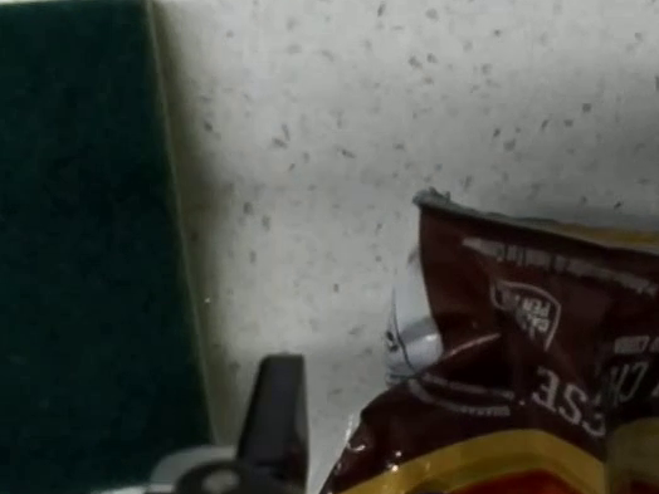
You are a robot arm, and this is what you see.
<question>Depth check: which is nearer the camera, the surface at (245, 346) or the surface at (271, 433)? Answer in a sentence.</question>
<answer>The surface at (271, 433) is in front.</answer>
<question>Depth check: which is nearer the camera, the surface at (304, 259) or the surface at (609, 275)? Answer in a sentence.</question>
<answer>The surface at (609, 275) is in front.</answer>
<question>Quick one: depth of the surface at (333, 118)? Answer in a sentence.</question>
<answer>That's 20.8cm.</answer>
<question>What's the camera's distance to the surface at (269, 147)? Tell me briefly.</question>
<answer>Maybe 21.0cm.</answer>
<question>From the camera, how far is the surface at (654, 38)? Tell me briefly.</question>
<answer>20.7cm from the camera.</answer>
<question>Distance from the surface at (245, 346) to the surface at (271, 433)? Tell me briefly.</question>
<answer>9.3cm</answer>
